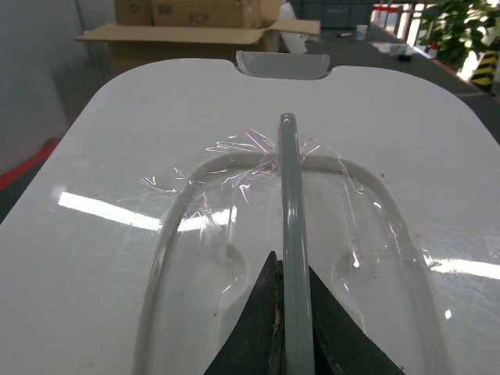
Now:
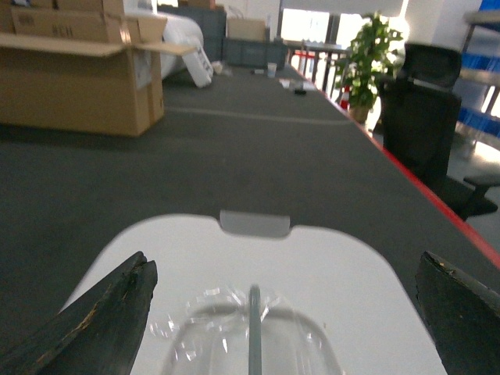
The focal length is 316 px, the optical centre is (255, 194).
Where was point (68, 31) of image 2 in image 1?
[204, 17]
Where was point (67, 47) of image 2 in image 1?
[212, 36]
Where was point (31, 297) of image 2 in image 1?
hidden
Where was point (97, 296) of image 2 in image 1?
on the gripper
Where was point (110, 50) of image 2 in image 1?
[254, 36]
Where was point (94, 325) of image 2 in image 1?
on the gripper
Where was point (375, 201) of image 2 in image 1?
out of view
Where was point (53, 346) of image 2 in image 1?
on the gripper
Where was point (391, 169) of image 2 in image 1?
out of view
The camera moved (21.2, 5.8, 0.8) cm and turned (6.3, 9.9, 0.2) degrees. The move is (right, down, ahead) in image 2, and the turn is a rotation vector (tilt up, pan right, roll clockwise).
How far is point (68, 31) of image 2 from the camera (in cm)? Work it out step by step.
In image 1: (204, 17)
Lens distortion: small
With the camera's turn undone = (204, 17) rotated by (-6.3, -9.9, -0.2) degrees = (150, 54)
Disparity in x = 150 − 68 = 82 px
Pixels from centre = 150 − 255 = -105 px
Depth = (focal length × move right − pixels from centre × move ahead) ÷ disparity = (316 × 21.2 − (-105) × 0.8) ÷ 82 = (6699.2 − (-84)) ÷ 82 = 6783.2 ÷ 82 = 82.7 cm
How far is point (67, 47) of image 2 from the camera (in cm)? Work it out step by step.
In image 1: (212, 36)
Lens distortion: small
With the camera's turn undone = (212, 36) rotated by (-6.3, -9.9, -0.2) degrees = (157, 73)
Disparity in x = 157 − 67 = 90 px
Pixels from centre = 157 − 255 = -98 px
Depth = (focal length × move right − pixels from centre × move ahead) ÷ disparity = (316 × 21.2 − (-98) × 0.8) ÷ 90 = (6699.2 − (-78.4)) ÷ 90 = 6777.6 ÷ 90 = 75.3 cm
